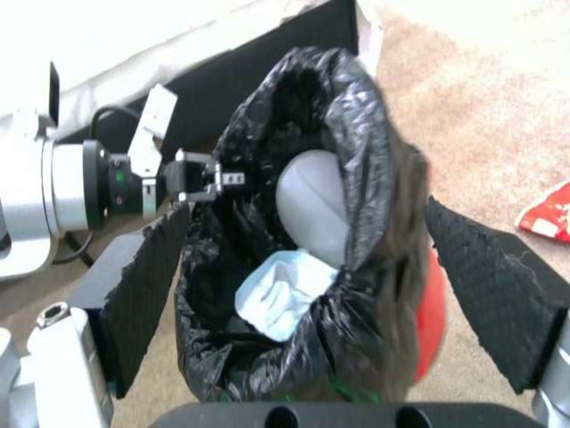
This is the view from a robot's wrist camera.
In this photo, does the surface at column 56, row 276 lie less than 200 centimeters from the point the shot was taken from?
yes

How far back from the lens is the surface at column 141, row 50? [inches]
28.4 inches

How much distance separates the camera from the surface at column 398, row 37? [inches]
52.4 inches

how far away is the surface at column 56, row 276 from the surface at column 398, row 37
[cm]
156.5 centimeters

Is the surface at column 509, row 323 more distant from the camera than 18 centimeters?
no

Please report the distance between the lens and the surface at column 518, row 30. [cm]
109.0 centimeters

